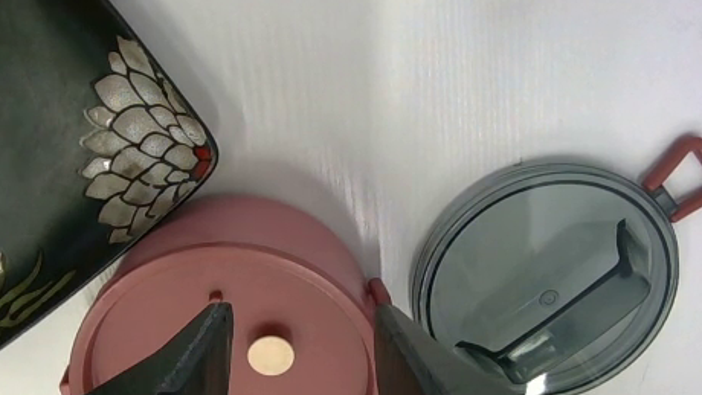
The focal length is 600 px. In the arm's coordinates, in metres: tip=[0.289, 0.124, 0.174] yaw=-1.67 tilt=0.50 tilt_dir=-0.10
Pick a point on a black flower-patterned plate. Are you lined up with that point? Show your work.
Black flower-patterned plate: pixel (60, 147)
Spot straight below the gripper: (304, 161)
Gap right in the image ≈ -0.119 m
Gap up in the image ≈ 0.011 m
Image right, in the arm's axes = (cos(yaw), sin(yaw)) = (cos(-1.67), sin(-1.67)) = (-0.099, -0.995)
Image up, in the arm's axes = (-sin(yaw), cos(yaw)) = (0.995, -0.099)
Move = gap right × image right + gap up × image up = -0.119 × (-0.099, -0.995) + 0.011 × (0.995, -0.099) = (0.023, 0.117) m
Goal = tip + move = (0.289, 0.124) + (0.023, 0.117) = (0.312, 0.241) m
Distance to move = √(0.023² + 0.117²) = 0.119 m
Lined up (within 0.02 m)? 0.119 ≥ 0.02, so no
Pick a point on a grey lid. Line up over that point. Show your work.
Grey lid: pixel (548, 272)
Spot straight below the gripper: (304, 161)
Gap right in the image ≈ 0.131 m
Gap up in the image ≈ -0.059 m
Image right, in the arm's axes = (cos(yaw), sin(yaw)) = (cos(-1.67), sin(-1.67)) = (-0.099, -0.995)
Image up, in the arm's axes = (-sin(yaw), cos(yaw)) = (0.995, -0.099)
Move = gap right × image right + gap up × image up = 0.131 × (-0.099, -0.995) + (-0.059) × (0.995, -0.099) = (-0.072, -0.125) m
Goal = tip + move = (0.289, 0.124) + (-0.072, -0.125) = (0.217, -0.001) m
Distance to move = √((-0.072)² + (-0.125)²) = 0.144 m
Lined up to begin with (within 0.02 m)? 0.144 ≥ 0.02, so no
